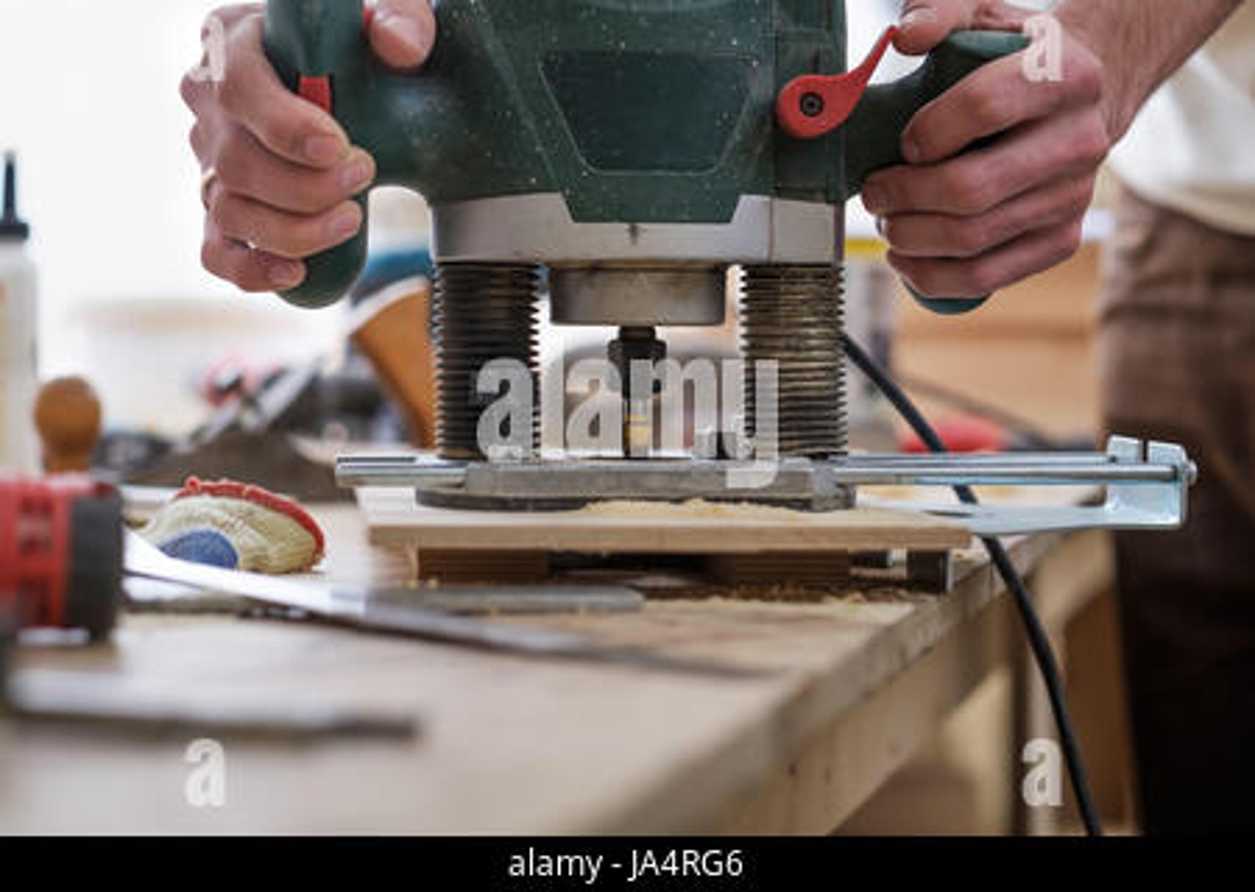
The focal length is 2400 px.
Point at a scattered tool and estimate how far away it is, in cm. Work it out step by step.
Position in the image: (405, 611)
Endpoints: (126, 561), (746, 673)
Apparent size = √((746 − 126)² + (673 − 561)²) = 630 px
Actual size ≈ 20.7 cm
Depth = focal length × actual size ÷ apparent size = 2400 × 20.7 ÷ 630 = 78.9 cm
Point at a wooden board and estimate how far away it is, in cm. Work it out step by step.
Position in the image: (653, 528)
Endpoints: (369, 522), (966, 533)
Apparent size = √((966 − 369)² + (533 − 522)²) = 597 px
Actual size ≈ 21.6 cm
Depth = focal length × actual size ÷ apparent size = 2400 × 21.6 ÷ 597 = 86.8 cm
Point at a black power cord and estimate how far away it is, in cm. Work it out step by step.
Position in the image: (1010, 586)
Endpoints: (843, 335), (1100, 832)
Apparent size = √((1100 − 843)² + (832 − 335)²) = 560 px
Actual size ≈ 24.8 cm
Depth = focal length × actual size ÷ apparent size = 2400 × 24.8 ÷ 560 = 106.3 cm
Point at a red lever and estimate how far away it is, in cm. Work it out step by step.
Position in the image: (826, 96)
Endpoints: (782, 126), (896, 34)
Apparent size = √((896 − 782)² + (126 − 34)²) = 146 px
Actual size ≈ 5.8 cm
Depth = focal length × actual size ÷ apparent size = 2400 × 5.8 ÷ 146 = 95.3 cm
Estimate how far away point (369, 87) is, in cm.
92.8
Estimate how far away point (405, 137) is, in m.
0.937
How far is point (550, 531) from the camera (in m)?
0.864
